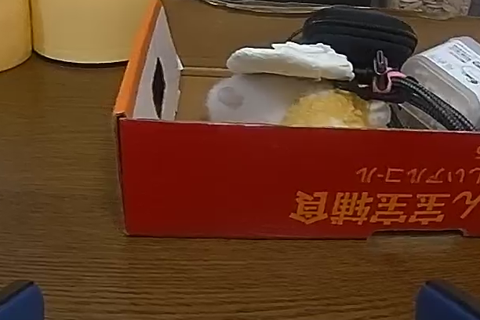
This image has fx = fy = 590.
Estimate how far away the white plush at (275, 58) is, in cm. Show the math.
Actual span ~ 7.2 cm
Opposite edges: (230, 55), (352, 65)
Span in pixels = sqrt((352 - 230)**2 + (65 - 55)**2) = 122 px
Distance = focal length * actual span / span in pixels = 590 * 7.2 / 122 = 34.8 cm
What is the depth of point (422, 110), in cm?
32.3
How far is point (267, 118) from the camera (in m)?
0.356
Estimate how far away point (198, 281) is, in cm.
27.9
